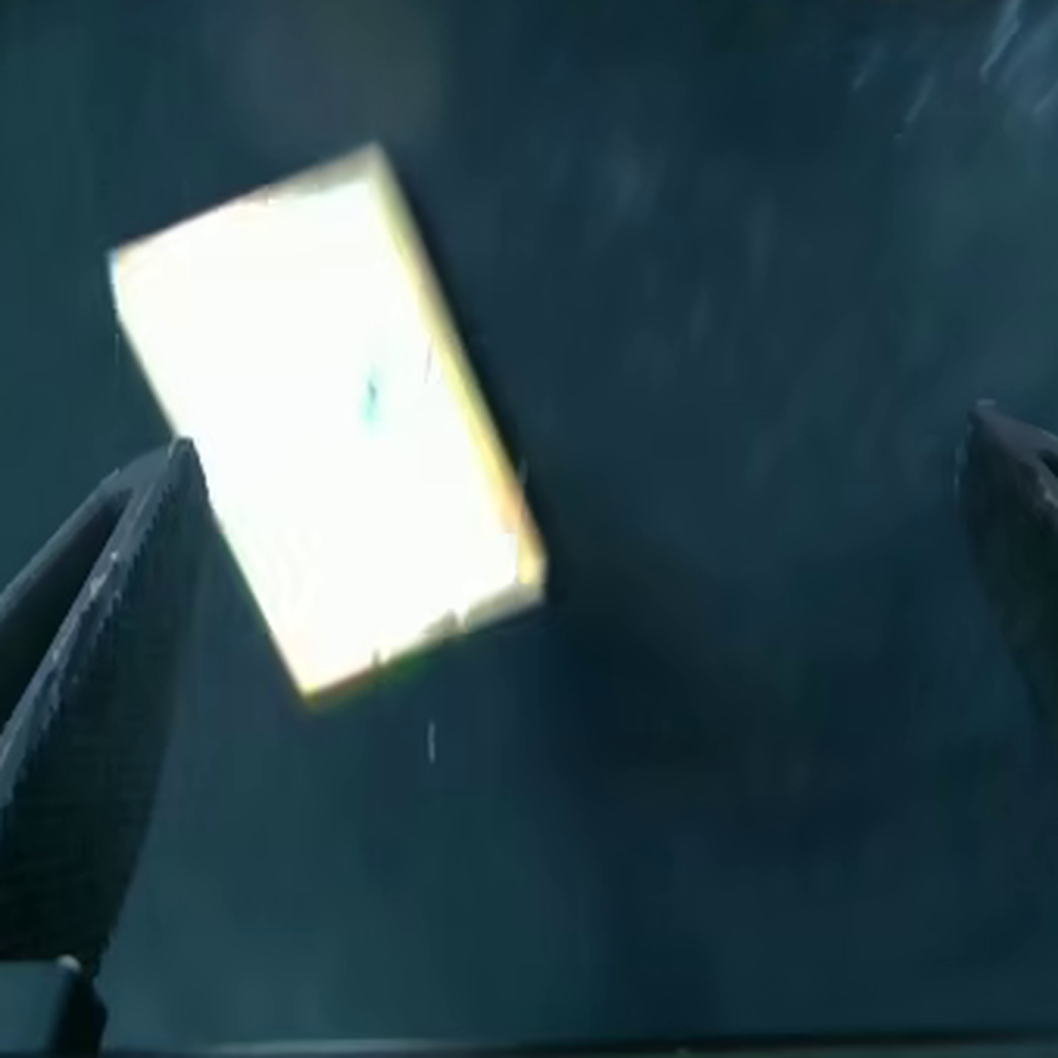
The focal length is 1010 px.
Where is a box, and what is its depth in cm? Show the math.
Location: (332, 419)
Edges: (237, 201), (423, 648)
Size in the image = √((423 - 237)² + (648 - 201)²) = 484 px
True size ≈ 11.1 cm
Distance from the camera = focal length × true size / size in the image = 1010 × 11.1 / 484 = 23.2 cm
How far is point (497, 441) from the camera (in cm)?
23.5
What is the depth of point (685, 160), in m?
0.22
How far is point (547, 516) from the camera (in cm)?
24.1
